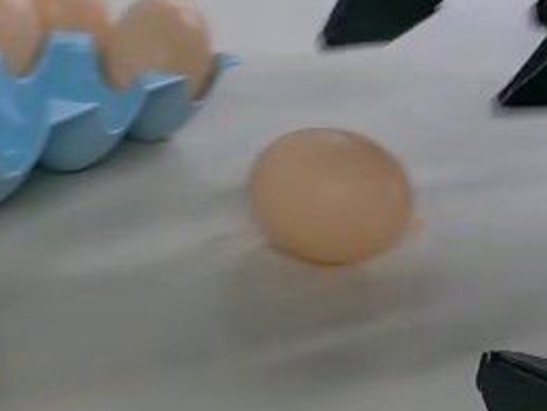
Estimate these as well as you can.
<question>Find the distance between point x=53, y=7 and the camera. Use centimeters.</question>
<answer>Somewhere near 31.8 cm.</answer>
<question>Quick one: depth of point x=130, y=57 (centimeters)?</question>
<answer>The depth is 31.1 cm.</answer>
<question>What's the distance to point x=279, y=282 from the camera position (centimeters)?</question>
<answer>Roughly 25.2 cm from the viewpoint.</answer>
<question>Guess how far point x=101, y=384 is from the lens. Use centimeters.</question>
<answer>That's 19.7 cm.</answer>
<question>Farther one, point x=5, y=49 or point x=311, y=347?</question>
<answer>Point x=5, y=49 is further away.</answer>
